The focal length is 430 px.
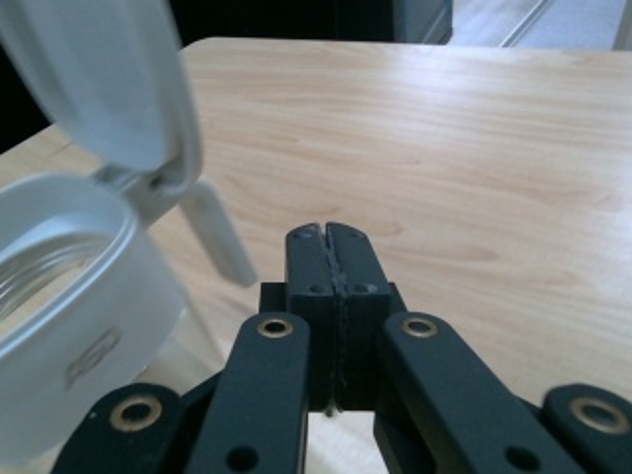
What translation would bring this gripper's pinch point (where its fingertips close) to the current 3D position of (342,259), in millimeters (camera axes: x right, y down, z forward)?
(4, -2, -19)

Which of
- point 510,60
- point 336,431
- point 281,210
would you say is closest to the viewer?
point 336,431

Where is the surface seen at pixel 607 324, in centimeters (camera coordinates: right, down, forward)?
(11.8, 3.6, 18.2)

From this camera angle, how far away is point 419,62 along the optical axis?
1.306 feet

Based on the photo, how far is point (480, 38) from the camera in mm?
1996

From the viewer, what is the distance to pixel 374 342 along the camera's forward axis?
3.21 inches

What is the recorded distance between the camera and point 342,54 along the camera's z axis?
1.462 feet

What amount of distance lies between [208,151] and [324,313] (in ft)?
0.961

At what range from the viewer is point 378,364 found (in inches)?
3.20

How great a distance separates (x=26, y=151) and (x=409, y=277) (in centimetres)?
41.2

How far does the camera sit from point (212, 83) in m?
0.452

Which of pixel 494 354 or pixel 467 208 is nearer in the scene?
pixel 494 354

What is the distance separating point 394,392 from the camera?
0.243 ft

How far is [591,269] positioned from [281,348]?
0.617ft

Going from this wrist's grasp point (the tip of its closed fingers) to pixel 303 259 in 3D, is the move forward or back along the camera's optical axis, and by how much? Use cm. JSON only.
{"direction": "back", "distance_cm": 1.8}

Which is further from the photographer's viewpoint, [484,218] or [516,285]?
[484,218]

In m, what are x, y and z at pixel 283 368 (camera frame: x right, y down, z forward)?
(-0.005, 0.019, 0.063)

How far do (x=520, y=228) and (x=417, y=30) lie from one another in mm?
1647

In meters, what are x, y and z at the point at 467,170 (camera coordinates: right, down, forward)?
(0.092, -0.041, 0.271)

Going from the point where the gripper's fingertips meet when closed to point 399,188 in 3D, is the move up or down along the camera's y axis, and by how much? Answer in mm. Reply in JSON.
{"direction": "up", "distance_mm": 36}

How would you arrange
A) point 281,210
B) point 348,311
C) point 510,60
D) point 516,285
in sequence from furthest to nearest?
point 510,60
point 281,210
point 516,285
point 348,311

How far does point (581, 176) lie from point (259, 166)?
0.203 meters

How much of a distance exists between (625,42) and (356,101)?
4.175ft

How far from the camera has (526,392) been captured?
0.167 meters

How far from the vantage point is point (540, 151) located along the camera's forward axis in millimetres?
273

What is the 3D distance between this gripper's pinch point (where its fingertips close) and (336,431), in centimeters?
8.8

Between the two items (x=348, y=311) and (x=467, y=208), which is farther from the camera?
(x=467, y=208)
